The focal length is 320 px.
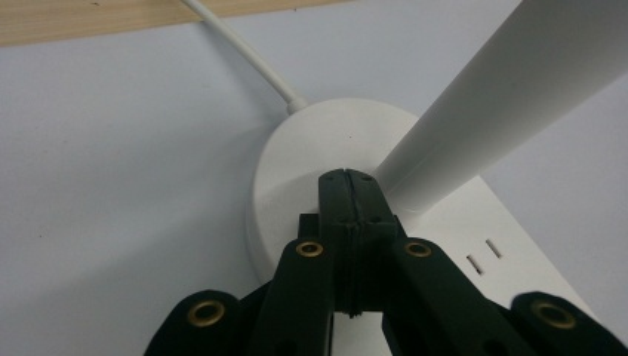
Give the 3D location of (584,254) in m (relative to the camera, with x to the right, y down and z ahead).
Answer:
(0.152, 0.043, 0.179)

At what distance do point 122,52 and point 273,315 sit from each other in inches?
6.24

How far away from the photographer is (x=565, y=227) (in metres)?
0.18

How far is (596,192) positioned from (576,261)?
0.06 m

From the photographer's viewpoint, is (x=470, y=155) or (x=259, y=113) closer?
(x=470, y=155)

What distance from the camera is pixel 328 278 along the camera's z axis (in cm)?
6.2

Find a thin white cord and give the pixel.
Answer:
[248,52]

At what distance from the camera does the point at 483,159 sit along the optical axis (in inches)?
3.09

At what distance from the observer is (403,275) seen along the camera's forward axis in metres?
0.07

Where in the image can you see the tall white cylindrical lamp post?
(511, 95)

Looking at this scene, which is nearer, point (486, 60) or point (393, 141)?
point (486, 60)

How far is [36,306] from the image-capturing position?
0.338ft

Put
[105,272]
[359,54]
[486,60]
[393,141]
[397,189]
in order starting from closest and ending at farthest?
[486,60] → [397,189] → [105,272] → [393,141] → [359,54]

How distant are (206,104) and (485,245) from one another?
137 millimetres

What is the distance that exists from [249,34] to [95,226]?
13.0 centimetres

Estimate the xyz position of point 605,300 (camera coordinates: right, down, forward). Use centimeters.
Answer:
(15.4, 6.4, 16.9)

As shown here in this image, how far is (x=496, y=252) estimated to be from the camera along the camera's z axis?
12.3 cm

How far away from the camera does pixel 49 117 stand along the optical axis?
13.2 centimetres

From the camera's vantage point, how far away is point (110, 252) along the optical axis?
116 millimetres
